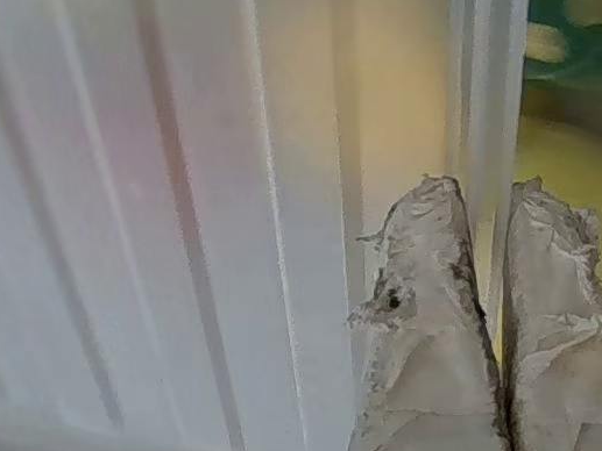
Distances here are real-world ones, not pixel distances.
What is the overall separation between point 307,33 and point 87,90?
65 mm

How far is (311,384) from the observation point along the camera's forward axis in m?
0.225

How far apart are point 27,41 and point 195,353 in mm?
100

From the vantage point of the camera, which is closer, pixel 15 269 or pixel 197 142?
pixel 197 142

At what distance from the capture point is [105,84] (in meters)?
0.205

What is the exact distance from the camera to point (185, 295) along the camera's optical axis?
0.231m

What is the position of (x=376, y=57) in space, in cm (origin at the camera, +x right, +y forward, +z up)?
(1.8, 17.3, 3.8)

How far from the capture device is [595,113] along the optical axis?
196 mm

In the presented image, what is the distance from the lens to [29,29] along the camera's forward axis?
20.5 centimetres

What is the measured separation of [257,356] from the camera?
230 mm

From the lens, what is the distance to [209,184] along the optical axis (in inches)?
8.27

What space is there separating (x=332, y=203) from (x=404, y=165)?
25mm

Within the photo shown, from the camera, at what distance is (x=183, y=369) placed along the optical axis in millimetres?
241

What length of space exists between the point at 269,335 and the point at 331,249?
0.037 m

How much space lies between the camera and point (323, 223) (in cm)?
20.4

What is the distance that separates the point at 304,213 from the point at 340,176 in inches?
0.64

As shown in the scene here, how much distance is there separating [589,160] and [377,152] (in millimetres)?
64

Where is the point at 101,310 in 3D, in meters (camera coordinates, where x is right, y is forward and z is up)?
(-0.061, 0.245, -0.027)

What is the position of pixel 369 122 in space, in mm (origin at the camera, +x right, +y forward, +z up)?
(17, 183, 25)
